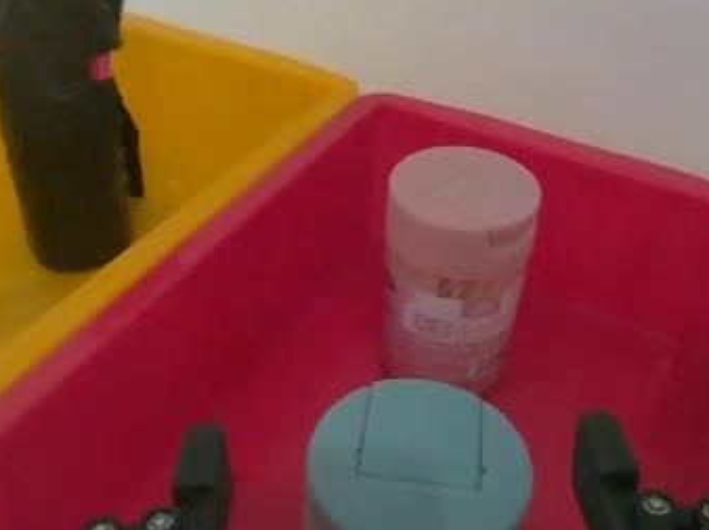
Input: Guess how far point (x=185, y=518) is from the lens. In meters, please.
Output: Somewhere near 0.153 meters.
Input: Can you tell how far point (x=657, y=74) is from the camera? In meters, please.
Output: Somewhere near 0.373 meters.
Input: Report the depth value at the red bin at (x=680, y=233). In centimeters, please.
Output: Maybe 30.8 centimeters.
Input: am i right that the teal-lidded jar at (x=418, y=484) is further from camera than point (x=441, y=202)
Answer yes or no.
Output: no
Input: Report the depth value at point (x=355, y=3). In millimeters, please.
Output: 434 millimeters.
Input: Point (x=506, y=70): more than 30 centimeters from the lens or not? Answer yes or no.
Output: yes
